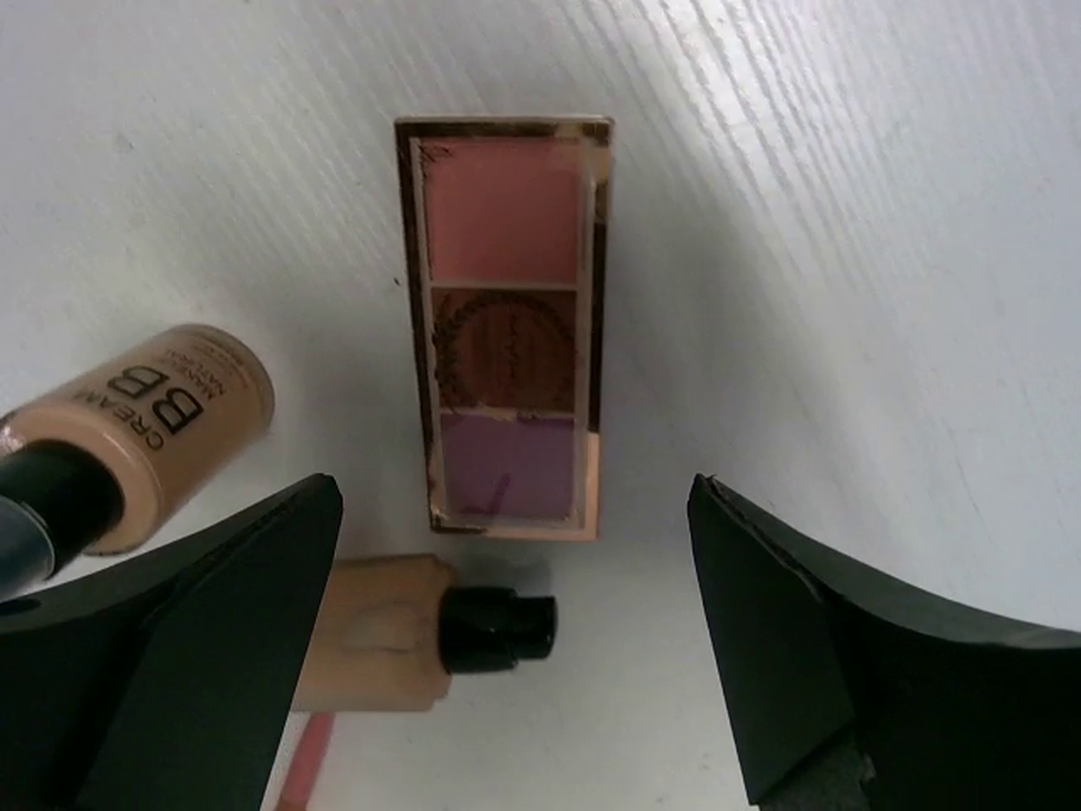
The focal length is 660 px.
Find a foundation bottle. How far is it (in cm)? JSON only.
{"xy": [399, 629], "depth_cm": 17.4}
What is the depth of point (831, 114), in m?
0.137
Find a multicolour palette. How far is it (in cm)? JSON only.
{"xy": [504, 195], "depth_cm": 14.4}
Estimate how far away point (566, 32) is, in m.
0.135
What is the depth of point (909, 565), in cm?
18.2
